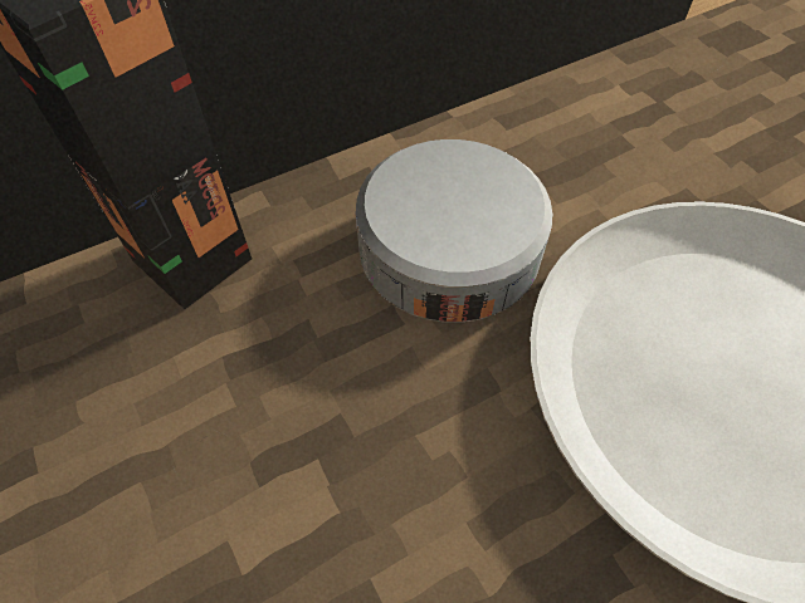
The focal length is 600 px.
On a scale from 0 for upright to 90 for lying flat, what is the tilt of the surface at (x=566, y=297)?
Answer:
59°
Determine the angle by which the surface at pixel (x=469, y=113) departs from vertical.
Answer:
90°
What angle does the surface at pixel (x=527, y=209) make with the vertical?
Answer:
90°
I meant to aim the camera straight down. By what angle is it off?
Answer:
34°
